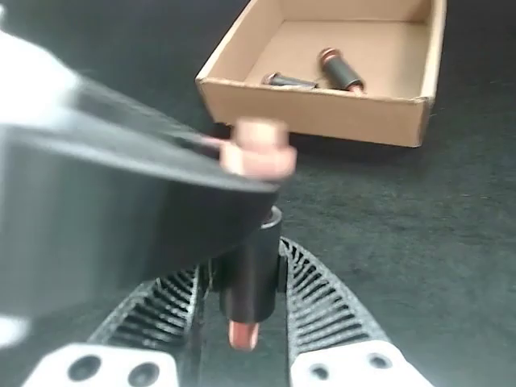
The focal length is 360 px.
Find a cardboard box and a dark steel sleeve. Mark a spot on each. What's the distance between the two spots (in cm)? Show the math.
Cardboard box: at (389, 39), depth: about 32.2 cm
Dark steel sleeve: at (247, 269), depth: about 11.4 cm
Offset in the image plane: about 19.6 cm
Depth offset = 32.2 - 11.4 = 20.8 cm
Straight-line distance = sqrt(offset in the image plane^2 + depth offset^2) = sqrt(19.6^2 + 20.8^2) = 28.6 cm
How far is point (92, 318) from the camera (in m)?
0.21
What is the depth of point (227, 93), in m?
0.26
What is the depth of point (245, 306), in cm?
12.1
